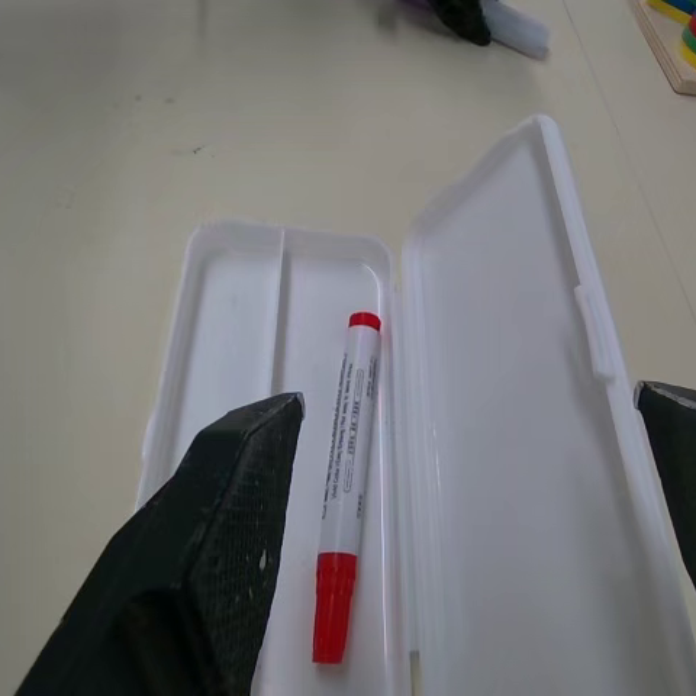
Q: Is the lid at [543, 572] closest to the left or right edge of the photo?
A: right
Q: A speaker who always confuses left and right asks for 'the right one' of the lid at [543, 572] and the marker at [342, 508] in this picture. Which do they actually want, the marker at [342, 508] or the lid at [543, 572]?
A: the marker
